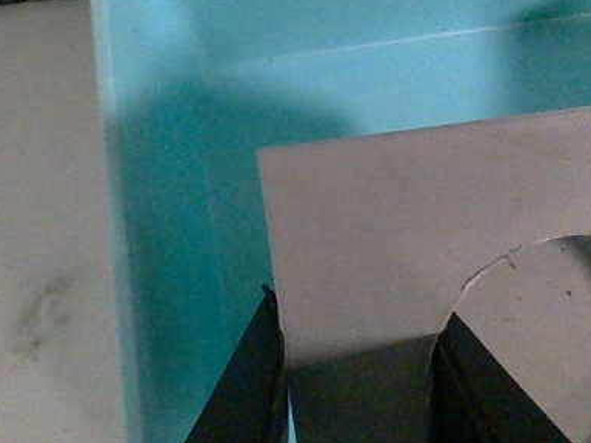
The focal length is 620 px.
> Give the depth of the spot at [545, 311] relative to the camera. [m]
0.10 m
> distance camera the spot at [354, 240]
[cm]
9 cm
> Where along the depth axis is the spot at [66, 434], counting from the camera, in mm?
214 mm
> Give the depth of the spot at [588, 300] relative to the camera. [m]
0.10 m
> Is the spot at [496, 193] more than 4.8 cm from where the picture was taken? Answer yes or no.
yes
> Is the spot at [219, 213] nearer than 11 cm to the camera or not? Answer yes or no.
no
